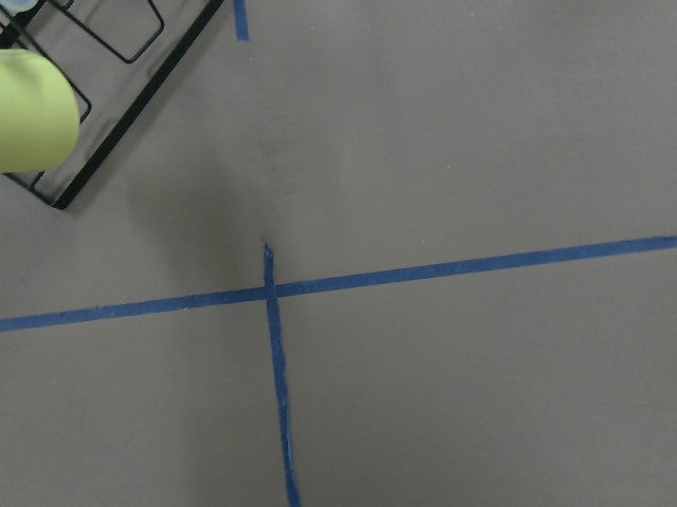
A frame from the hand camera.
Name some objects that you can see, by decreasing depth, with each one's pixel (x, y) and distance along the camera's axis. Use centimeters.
black wire rack: [15, 32], 41.4 cm
yellow-green cup: [39, 113], 28.6 cm

